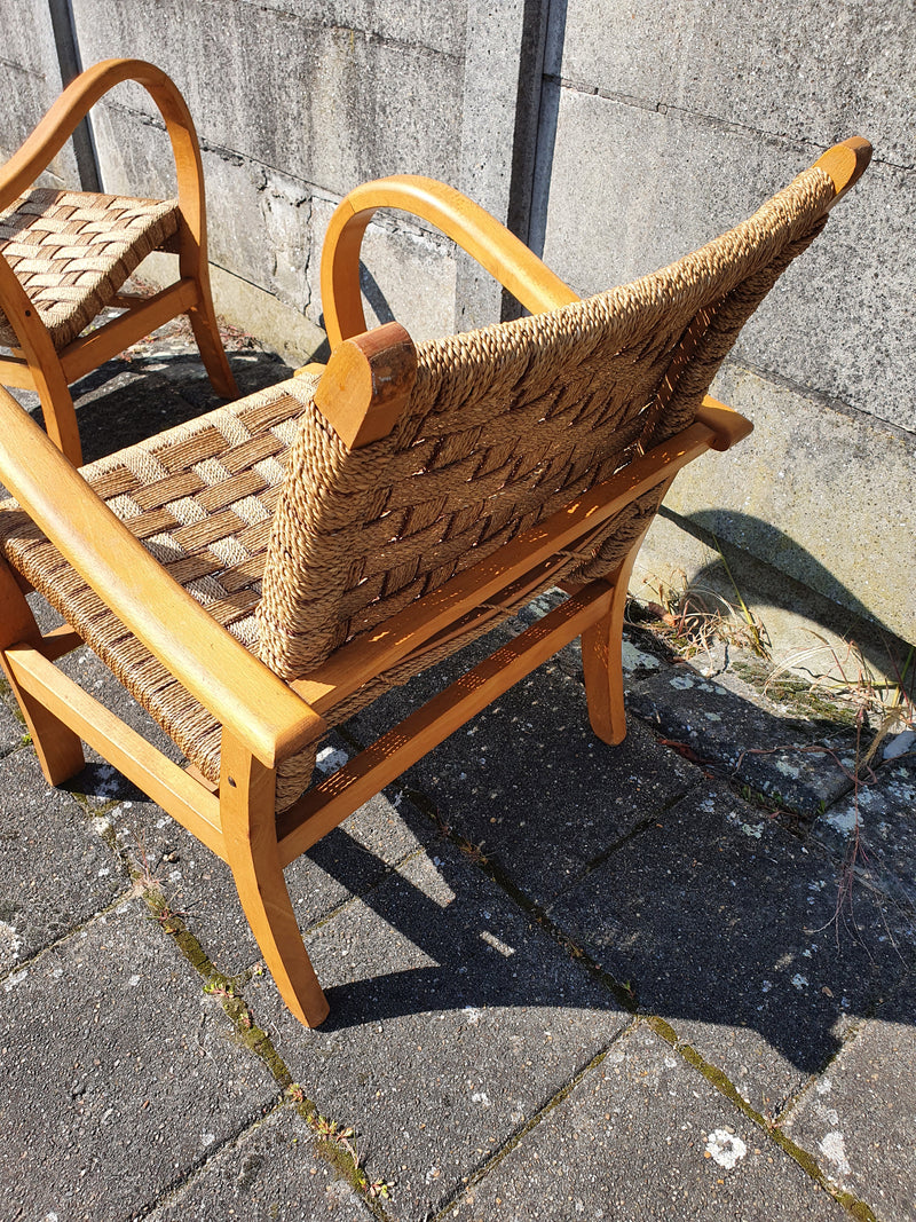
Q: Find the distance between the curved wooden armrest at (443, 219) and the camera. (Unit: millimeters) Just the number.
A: 1853
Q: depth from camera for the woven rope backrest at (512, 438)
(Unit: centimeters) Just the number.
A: 134.9
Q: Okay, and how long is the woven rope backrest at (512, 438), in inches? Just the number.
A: 28.8
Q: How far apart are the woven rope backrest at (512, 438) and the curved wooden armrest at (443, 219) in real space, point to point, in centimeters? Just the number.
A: 63.3
